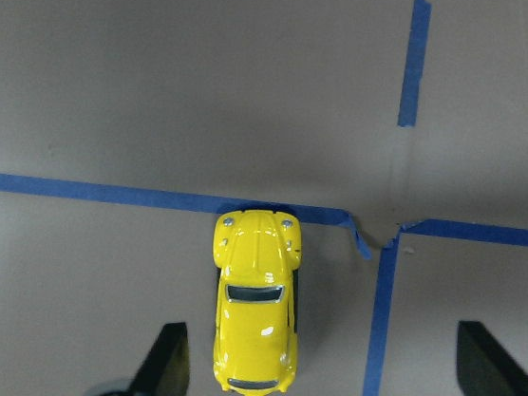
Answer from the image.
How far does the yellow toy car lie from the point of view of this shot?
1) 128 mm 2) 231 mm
2)
